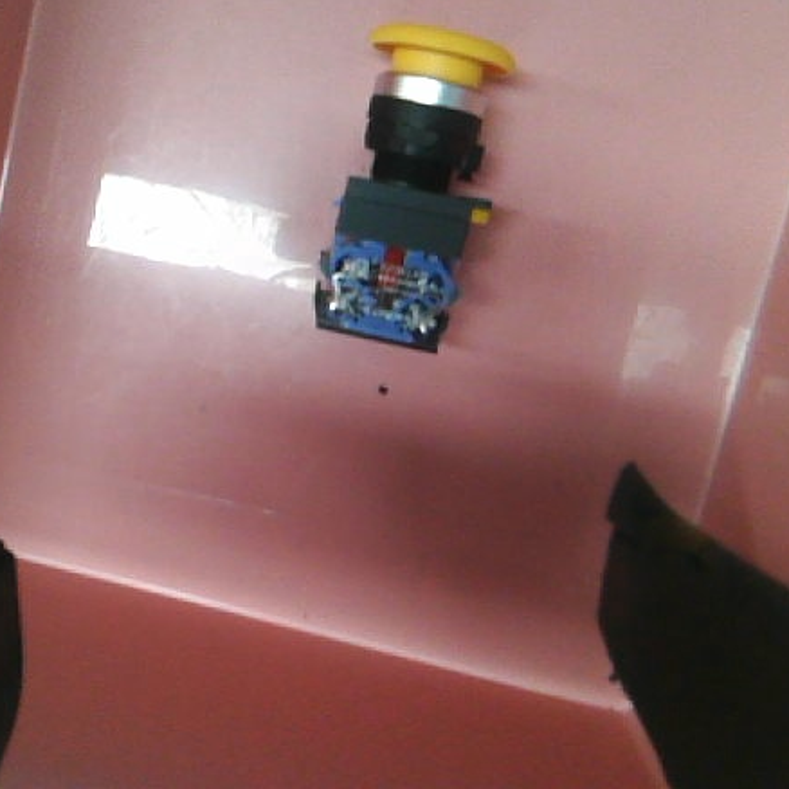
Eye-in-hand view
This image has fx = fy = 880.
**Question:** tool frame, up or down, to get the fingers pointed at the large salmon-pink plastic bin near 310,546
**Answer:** Down.

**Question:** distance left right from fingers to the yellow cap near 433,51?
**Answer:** Right: 1.2 inches.

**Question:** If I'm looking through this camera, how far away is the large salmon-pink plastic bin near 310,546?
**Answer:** 10.2 inches.

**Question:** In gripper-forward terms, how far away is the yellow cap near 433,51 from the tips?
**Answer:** 5.0 inches.

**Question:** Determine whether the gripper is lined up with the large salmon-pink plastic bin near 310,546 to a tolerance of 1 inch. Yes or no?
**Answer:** No.

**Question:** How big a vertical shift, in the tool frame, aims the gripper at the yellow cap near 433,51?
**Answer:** Up: 2.3 inches.

